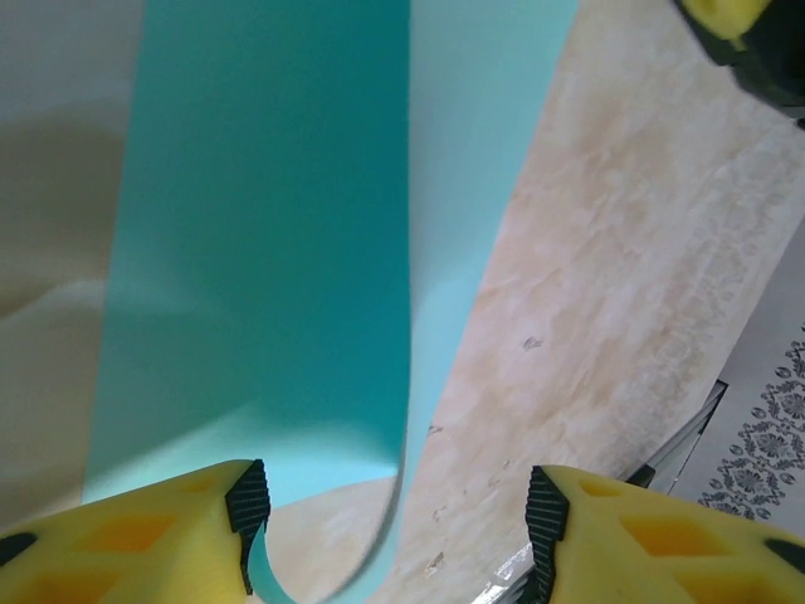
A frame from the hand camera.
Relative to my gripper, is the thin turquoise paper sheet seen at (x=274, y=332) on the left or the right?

Hmm, left.

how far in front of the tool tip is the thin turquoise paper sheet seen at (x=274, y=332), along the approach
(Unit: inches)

0.9 in.

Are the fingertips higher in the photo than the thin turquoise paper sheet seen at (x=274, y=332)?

No.

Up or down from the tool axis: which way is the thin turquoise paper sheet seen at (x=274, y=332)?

Go up.

